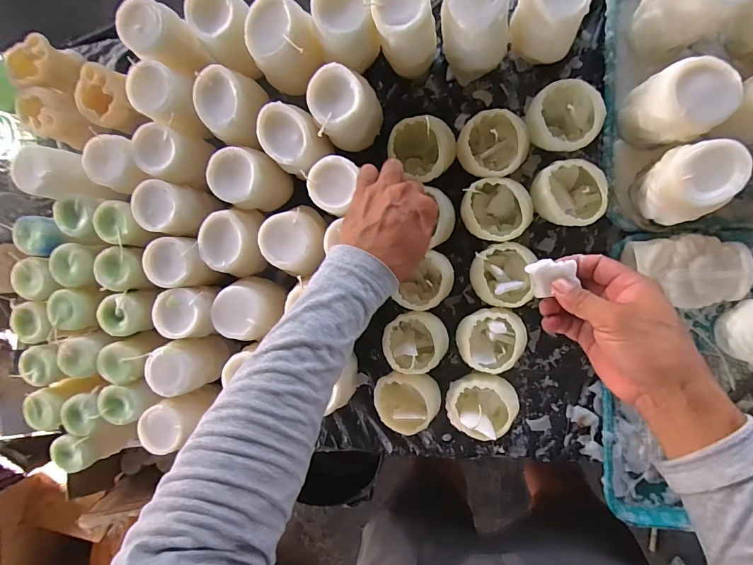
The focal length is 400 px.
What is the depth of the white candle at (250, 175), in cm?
47.2
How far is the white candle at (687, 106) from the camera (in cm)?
40.7
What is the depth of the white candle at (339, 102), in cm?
45.0
